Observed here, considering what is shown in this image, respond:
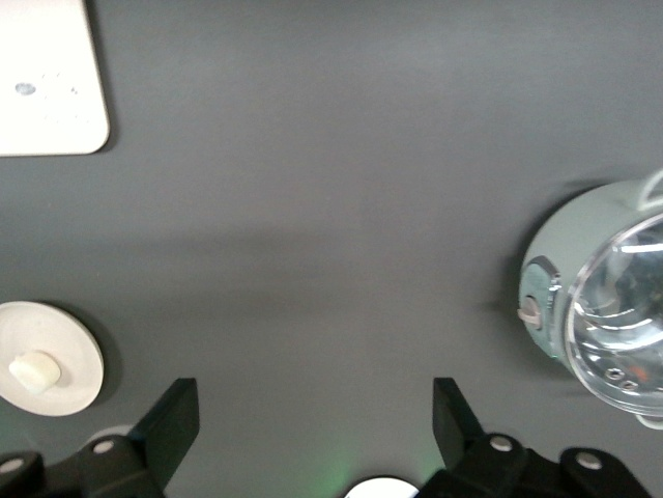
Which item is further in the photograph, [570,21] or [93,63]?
[93,63]

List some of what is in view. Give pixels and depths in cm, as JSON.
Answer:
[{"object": "plate", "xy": [74, 342], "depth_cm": 60.6}]

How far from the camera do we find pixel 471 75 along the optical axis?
464 mm

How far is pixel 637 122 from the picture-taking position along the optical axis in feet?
1.540

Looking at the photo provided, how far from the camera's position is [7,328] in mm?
606

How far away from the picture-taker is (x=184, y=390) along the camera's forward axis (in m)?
0.140

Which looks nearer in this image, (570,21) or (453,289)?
(570,21)

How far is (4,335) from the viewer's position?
0.609 metres

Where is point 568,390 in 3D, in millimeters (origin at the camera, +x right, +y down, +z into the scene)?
(348, 208, 591)

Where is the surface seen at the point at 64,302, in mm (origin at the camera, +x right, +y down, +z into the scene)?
(-404, 78, 596)

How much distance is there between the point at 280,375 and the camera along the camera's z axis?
2.010 ft

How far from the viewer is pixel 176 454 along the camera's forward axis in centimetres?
13.3

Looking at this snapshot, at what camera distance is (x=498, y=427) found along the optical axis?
0.619 m

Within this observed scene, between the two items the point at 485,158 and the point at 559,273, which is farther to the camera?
the point at 485,158

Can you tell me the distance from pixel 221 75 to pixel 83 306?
397 mm

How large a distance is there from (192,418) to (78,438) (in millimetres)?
704

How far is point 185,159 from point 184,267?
0.151 meters

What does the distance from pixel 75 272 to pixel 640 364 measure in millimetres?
720
